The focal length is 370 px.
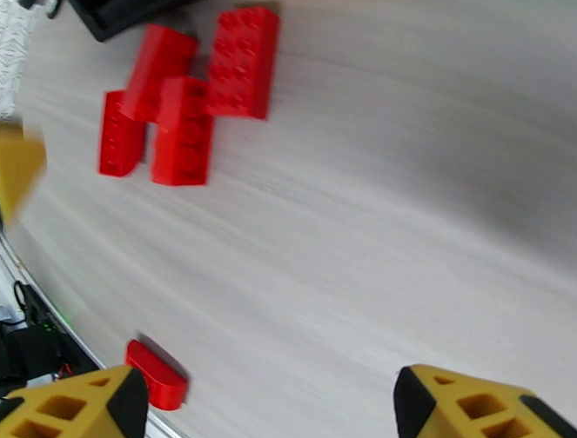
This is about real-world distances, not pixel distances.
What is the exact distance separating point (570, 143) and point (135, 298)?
31.2 centimetres

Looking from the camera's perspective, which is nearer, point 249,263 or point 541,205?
point 541,205

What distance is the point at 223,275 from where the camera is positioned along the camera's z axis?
0.23 m

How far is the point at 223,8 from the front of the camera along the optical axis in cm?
21.0

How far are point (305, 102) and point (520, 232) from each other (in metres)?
0.13

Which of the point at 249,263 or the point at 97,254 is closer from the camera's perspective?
the point at 249,263

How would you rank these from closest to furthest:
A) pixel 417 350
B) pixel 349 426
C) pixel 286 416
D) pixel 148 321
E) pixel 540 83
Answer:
1. pixel 540 83
2. pixel 417 350
3. pixel 349 426
4. pixel 286 416
5. pixel 148 321

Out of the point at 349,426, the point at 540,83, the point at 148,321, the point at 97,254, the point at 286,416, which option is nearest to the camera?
the point at 540,83

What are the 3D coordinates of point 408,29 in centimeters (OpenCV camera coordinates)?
(6.2, -9.5, 16.0)

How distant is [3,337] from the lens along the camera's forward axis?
29.0 centimetres

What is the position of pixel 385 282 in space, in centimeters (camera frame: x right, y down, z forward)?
(4.9, 3.2, 18.0)

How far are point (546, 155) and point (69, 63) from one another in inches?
16.31

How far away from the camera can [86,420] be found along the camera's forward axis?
59mm

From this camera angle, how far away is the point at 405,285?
0.575 ft

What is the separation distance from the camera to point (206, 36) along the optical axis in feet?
0.72

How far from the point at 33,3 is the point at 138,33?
8.21 inches

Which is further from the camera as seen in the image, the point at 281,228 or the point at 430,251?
the point at 281,228

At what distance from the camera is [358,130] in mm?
179

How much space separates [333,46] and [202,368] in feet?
0.75

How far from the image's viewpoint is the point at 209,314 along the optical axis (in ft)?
0.78

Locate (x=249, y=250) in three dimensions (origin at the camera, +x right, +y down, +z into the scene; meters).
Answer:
(-0.023, 0.019, 0.217)

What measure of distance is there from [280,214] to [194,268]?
77mm

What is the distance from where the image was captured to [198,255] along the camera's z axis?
0.775 feet
